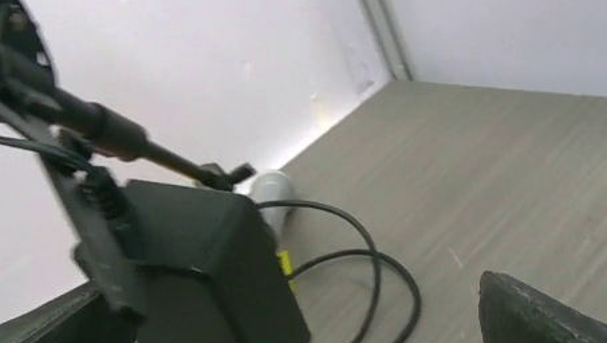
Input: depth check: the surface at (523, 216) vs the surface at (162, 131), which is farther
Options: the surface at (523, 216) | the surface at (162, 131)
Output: the surface at (162, 131)
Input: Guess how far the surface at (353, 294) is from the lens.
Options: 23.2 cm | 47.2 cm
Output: 47.2 cm
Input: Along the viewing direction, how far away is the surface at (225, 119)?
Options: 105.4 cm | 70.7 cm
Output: 70.7 cm
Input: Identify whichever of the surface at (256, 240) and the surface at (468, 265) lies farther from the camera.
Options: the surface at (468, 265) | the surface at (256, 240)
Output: the surface at (468, 265)
